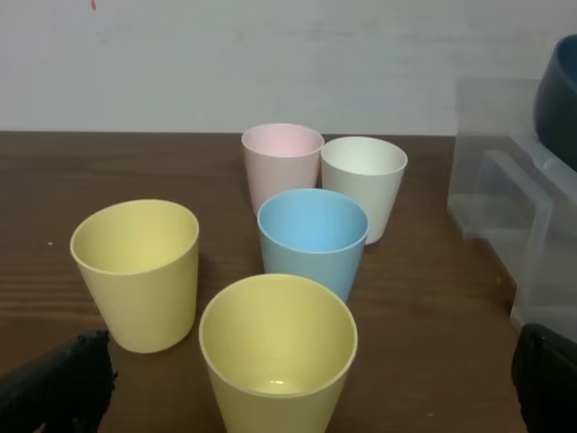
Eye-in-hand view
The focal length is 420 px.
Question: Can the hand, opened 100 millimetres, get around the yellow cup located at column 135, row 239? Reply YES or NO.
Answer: YES.

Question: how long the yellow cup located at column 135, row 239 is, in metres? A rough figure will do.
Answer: 0.10 metres.

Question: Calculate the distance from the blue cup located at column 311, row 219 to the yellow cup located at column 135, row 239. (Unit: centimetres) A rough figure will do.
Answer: 13 centimetres.

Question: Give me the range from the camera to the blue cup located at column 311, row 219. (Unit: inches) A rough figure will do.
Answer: 13 inches.

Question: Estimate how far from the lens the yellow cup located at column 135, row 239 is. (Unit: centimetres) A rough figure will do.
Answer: 29 centimetres.

